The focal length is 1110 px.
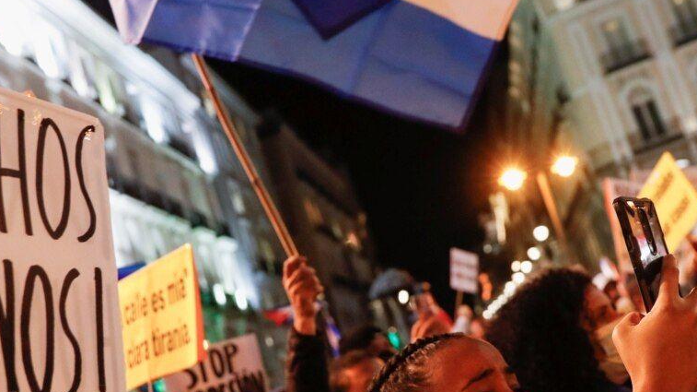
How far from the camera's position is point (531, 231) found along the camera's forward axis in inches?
2821

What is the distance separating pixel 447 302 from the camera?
7392cm

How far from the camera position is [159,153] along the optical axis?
4245cm

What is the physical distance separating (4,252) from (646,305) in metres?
1.48

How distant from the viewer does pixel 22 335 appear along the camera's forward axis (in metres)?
2.62

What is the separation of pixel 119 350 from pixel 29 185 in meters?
0.49

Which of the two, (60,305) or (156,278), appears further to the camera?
(156,278)

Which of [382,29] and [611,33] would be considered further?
[611,33]

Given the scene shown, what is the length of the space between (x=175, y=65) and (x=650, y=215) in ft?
154

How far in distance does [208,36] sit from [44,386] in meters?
2.76

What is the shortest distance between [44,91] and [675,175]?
26.2 meters

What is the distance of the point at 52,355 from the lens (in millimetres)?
2697

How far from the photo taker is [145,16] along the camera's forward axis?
16.7ft

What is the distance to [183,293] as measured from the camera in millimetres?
6342

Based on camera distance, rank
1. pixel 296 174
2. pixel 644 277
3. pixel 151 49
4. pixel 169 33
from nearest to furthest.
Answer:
1. pixel 644 277
2. pixel 169 33
3. pixel 151 49
4. pixel 296 174

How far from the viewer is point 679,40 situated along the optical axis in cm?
4781

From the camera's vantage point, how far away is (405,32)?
5.32 meters

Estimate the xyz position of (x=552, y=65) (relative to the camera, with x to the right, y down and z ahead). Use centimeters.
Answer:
(1018, -651, 5446)

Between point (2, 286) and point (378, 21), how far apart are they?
9.92 ft

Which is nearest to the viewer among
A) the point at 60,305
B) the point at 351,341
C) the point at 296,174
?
the point at 60,305

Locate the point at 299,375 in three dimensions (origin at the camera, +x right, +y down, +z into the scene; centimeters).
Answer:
(-19, 72, 453)

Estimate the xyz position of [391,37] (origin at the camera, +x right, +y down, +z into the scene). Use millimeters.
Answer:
(208, -761, 5299)

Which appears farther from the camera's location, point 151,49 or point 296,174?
point 296,174
